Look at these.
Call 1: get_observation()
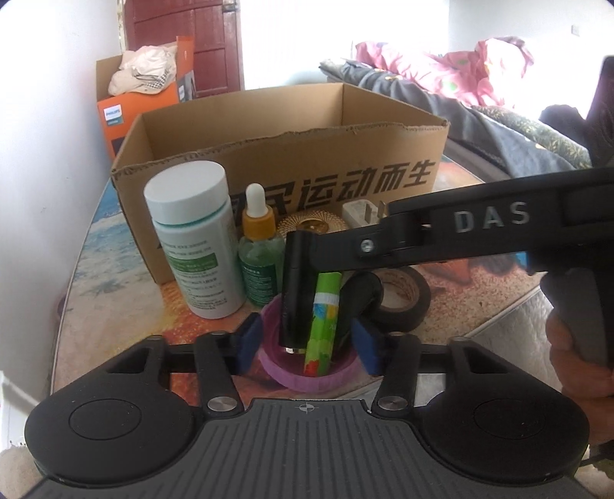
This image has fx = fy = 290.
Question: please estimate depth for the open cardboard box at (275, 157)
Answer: About 19.6 cm

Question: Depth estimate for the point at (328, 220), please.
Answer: About 22.1 cm

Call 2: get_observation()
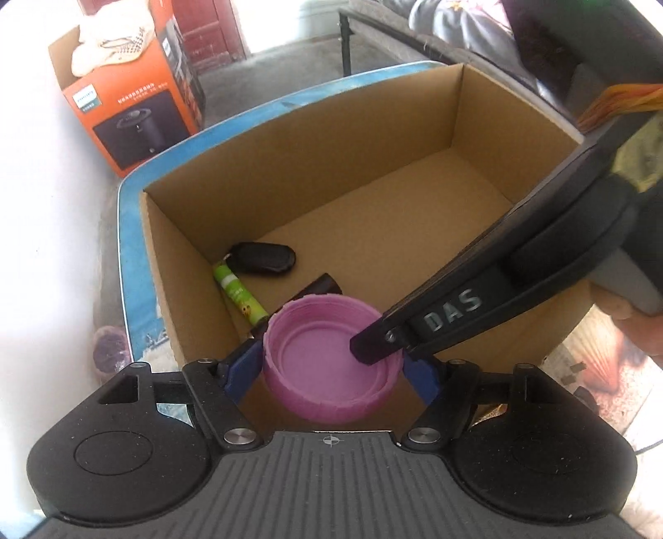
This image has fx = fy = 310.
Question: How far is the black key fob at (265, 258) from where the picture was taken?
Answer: About 25.7 cm

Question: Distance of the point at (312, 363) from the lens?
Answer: About 13.9 cm

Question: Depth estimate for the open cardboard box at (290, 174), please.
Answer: About 24.0 cm

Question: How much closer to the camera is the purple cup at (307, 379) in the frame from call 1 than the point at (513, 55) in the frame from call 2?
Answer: 23.8 cm

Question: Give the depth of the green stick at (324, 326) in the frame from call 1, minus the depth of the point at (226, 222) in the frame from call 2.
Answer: -7.9 cm

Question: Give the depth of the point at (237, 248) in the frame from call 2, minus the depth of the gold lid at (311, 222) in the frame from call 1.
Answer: 4.2 cm

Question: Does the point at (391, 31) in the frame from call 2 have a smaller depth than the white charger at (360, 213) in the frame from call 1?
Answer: No

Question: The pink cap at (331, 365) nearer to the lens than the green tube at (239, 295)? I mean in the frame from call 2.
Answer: Yes

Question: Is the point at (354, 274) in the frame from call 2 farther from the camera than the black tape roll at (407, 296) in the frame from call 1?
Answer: Yes

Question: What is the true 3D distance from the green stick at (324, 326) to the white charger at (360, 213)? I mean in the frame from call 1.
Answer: About 10.3 cm

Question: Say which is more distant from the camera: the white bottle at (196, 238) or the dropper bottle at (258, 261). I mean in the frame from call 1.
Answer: The dropper bottle

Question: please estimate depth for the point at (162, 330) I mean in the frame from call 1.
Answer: About 19.3 cm

